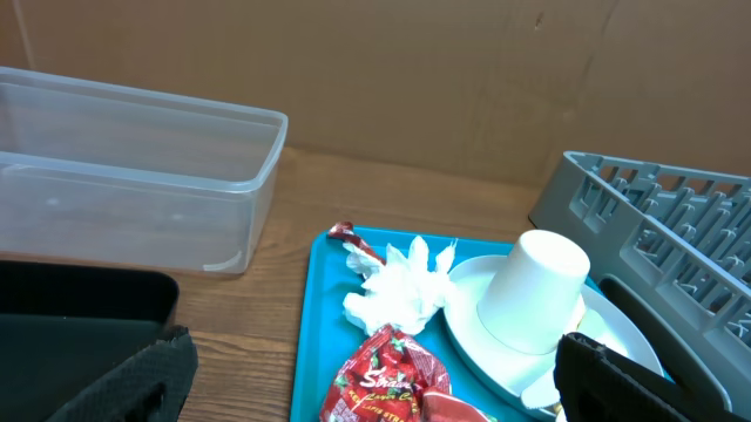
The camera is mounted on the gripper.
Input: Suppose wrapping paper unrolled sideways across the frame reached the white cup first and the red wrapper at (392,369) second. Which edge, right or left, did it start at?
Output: right
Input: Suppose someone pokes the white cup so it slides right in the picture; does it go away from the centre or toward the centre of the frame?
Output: away from the centre
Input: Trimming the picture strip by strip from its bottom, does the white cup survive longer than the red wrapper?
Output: yes
